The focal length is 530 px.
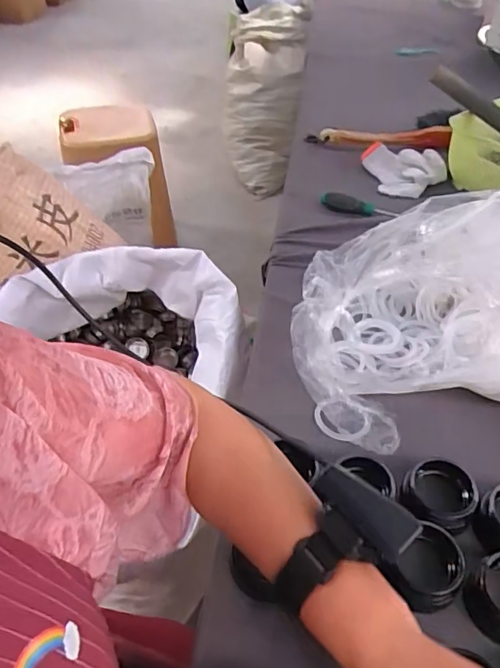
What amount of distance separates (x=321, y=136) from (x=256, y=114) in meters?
1.423

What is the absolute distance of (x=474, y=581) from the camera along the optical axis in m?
0.430

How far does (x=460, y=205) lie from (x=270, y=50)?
6.398ft

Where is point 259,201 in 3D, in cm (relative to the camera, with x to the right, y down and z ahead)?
(4.0, -56.4, 225.9)

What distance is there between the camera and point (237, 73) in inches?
93.44

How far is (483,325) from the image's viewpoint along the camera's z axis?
0.590 metres

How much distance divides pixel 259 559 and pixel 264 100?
2.267 metres

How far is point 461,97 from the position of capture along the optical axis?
931mm

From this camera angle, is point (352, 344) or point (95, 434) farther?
point (352, 344)

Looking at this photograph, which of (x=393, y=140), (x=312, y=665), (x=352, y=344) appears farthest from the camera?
(x=393, y=140)

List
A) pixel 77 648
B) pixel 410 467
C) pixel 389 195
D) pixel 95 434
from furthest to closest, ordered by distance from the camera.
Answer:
pixel 389 195, pixel 410 467, pixel 95 434, pixel 77 648

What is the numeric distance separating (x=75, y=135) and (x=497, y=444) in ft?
5.198

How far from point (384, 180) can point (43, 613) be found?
2.787 feet

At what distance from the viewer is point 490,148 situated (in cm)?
88.0

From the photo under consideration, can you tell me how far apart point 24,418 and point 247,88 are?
7.735 ft

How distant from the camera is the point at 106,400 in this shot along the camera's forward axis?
13.30 inches

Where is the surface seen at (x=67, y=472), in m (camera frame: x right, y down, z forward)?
(-0.105, 0.080, 0.306)

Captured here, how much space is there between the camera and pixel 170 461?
1.266 ft

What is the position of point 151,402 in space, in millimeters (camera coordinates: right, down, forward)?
(-69, 48, 367)

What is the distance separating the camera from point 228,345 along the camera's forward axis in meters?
0.719

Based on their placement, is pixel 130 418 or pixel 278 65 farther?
pixel 278 65

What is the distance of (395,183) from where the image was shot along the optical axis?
92.0cm

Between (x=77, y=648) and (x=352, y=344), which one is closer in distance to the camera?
(x=77, y=648)
